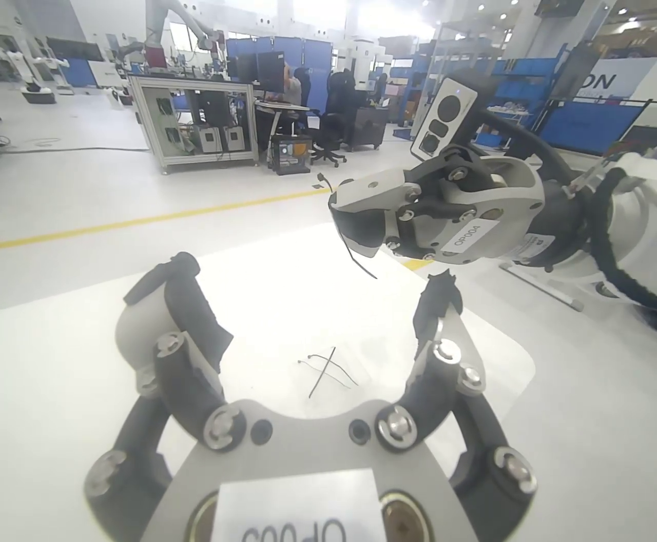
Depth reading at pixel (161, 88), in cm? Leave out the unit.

238.8

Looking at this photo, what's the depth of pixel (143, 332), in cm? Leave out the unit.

7.5

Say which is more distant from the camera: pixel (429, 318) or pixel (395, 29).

pixel (395, 29)

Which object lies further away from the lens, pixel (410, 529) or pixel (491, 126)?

pixel (491, 126)

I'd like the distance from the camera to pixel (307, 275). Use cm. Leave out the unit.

53.3

